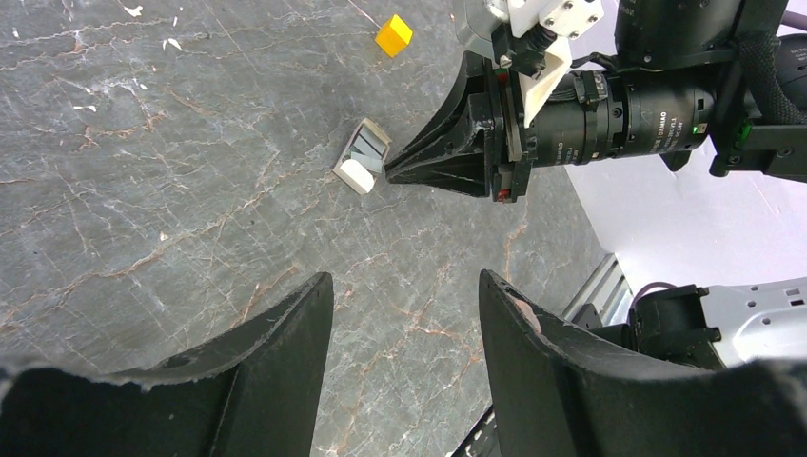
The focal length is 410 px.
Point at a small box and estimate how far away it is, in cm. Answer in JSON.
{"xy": [393, 37], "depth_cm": 40.7}
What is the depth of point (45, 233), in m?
0.179
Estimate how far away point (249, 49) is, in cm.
29.5
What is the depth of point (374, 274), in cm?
30.9
